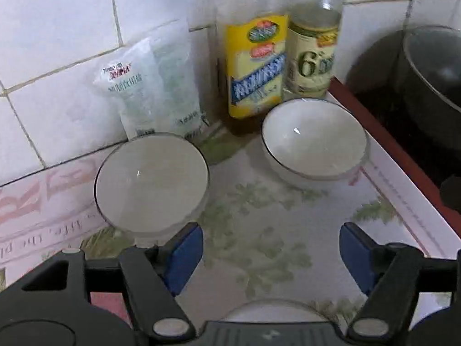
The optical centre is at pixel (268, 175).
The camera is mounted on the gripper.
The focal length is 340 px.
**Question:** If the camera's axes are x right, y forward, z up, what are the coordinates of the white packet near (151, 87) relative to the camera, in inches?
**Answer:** [-4.9, 13.8, 2.9]

